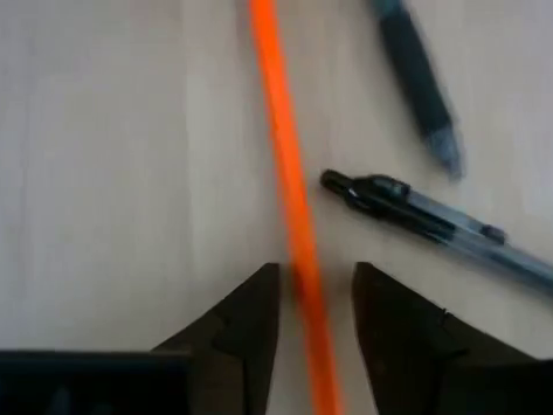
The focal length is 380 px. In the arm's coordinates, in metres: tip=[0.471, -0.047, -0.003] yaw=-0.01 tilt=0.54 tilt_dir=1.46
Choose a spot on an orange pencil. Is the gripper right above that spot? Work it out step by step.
Orange pencil: at (291, 211)
Spot straight below the gripper: (317, 280)
Error right in the image: about -0.007 m
Error up in the image: about 0.019 m
Image right, in the arm's axes = (cos(yaw), sin(yaw)) = (cos(-0.01), sin(-0.01)) = (1.000, -0.010)
Image up, in the arm's axes = (-sin(yaw), cos(yaw)) = (0.010, 1.000)
Move = error right * image right + error up * image up = -0.007 * (1.000, -0.010) + 0.019 * (0.010, 1.000) = (-0.007, 0.019) m
Goal = tip + move = (0.471, -0.047) + (-0.007, 0.019) = (0.464, -0.028) m
Length of the move = sqrt((-0.007)^2 + 0.019^2) = 0.02025 m
Lined up (within 0.02 m)? 0.02025 >= 0.02, so no
